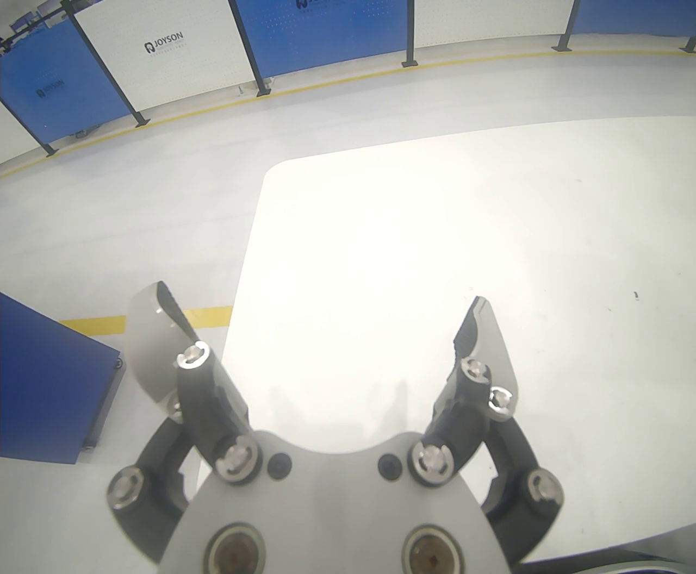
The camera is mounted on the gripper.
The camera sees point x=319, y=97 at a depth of 8.1 ft.
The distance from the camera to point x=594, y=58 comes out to 6.9 ft.
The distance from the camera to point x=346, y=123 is 6.8 ft.
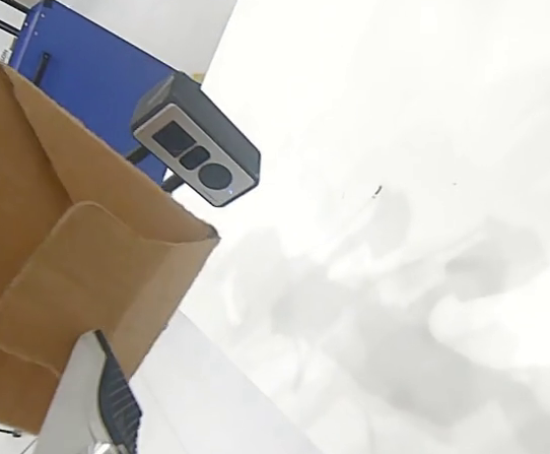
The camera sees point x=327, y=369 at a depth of 1.3 ft.
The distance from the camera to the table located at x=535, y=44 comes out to 1.1 ft.
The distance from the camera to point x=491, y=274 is 1.0 ft.
